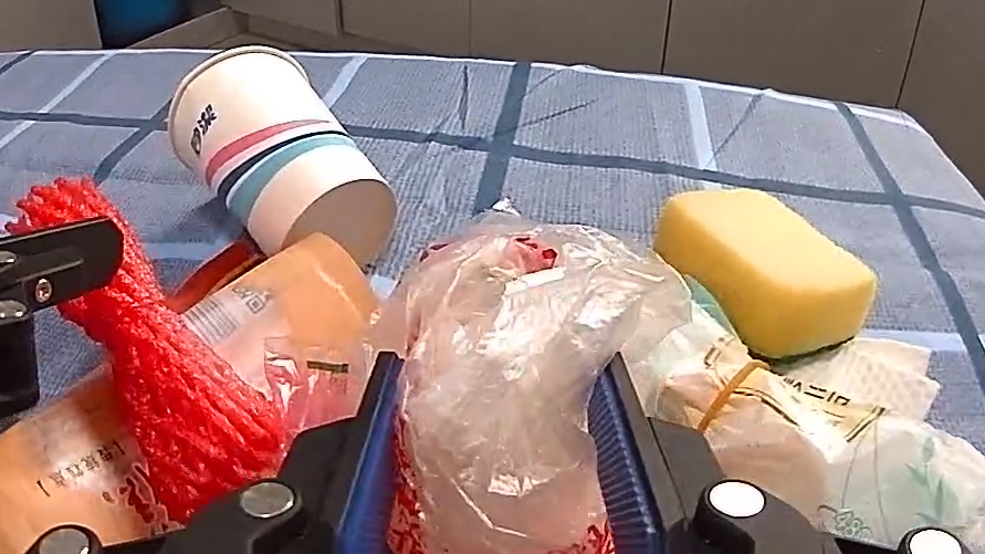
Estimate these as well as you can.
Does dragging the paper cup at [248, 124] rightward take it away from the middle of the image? no
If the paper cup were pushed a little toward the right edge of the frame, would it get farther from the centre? no
